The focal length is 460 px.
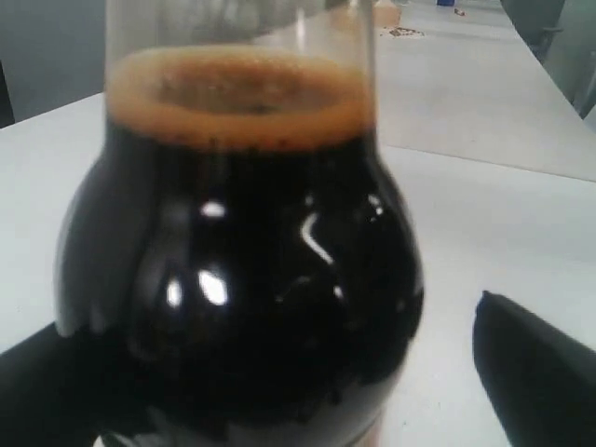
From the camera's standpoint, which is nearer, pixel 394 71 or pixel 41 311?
pixel 41 311

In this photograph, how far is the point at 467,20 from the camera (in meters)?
1.725

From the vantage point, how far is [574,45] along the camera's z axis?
2.696 meters

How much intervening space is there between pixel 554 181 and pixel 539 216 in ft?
0.307

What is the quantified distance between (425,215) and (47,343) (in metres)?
0.359

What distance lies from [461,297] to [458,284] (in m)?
0.014

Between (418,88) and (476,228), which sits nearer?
(476,228)

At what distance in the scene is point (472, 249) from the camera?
0.368m

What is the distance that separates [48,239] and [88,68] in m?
0.782

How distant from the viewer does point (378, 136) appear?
581 millimetres

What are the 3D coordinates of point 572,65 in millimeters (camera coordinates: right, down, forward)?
(1617, -805, 2716)

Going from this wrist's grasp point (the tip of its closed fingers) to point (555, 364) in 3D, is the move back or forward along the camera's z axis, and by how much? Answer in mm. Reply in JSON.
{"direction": "back", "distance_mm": 34}

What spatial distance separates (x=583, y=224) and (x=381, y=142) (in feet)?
0.766

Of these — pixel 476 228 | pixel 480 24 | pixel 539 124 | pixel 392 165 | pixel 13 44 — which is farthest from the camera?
pixel 480 24

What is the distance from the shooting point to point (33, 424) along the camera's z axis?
0.079 meters

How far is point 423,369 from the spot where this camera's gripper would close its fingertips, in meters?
0.168

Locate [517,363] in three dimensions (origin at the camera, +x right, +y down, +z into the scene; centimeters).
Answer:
(4.7, 3.4, 9.8)

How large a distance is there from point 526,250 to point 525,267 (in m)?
0.026

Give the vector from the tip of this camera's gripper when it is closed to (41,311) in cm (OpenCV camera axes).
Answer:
(-15.8, 3.5, 16.5)

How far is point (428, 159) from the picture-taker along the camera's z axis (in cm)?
52.3

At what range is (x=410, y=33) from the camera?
1.333 meters

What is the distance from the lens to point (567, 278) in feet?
1.110

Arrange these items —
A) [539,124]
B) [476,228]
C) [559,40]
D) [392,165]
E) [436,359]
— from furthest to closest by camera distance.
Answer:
[559,40] > [539,124] > [392,165] > [476,228] > [436,359]

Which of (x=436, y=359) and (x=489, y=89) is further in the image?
(x=489, y=89)

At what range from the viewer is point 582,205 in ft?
1.454

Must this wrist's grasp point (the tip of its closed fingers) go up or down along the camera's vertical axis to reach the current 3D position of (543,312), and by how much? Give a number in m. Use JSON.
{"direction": "down", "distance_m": 0.040}

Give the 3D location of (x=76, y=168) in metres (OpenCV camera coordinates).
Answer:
(-0.218, -0.035, 0.459)
